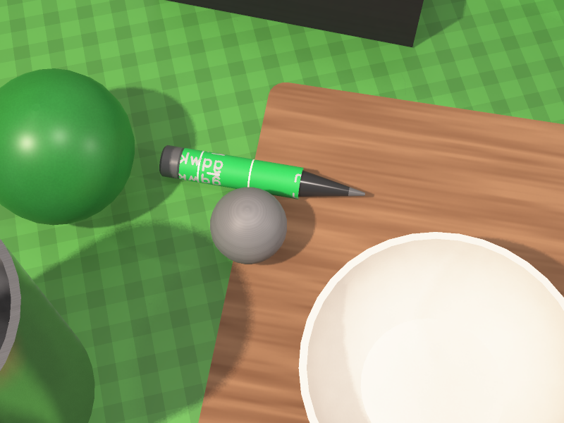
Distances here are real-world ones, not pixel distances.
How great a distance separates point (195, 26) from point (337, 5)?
0.074 metres

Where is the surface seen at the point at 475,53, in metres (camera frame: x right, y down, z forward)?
(0.096, -0.079, 0.433)

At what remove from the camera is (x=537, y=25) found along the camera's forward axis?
1.442ft

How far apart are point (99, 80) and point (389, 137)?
0.475 feet

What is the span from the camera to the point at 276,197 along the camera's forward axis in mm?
400

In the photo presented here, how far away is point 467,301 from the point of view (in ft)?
1.208

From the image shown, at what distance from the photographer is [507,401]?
1.172 feet

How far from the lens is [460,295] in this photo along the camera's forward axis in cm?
36.8

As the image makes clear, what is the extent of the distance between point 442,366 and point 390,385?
0.078ft

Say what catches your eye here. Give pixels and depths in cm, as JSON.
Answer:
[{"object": "marker", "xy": [247, 174], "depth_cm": 38.9}]

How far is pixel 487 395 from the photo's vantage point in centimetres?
35.9

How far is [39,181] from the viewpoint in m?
0.344

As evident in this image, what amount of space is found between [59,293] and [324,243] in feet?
0.391

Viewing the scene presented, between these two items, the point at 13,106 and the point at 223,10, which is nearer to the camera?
the point at 13,106

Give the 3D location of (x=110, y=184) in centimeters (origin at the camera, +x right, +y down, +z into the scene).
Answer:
(-7.1, -1.1, 36.0)

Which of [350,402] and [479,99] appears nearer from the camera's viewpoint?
[350,402]

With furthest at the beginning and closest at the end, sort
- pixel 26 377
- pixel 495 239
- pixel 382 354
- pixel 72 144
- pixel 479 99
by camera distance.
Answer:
1. pixel 479 99
2. pixel 495 239
3. pixel 382 354
4. pixel 72 144
5. pixel 26 377

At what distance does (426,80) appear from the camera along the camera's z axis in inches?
16.79
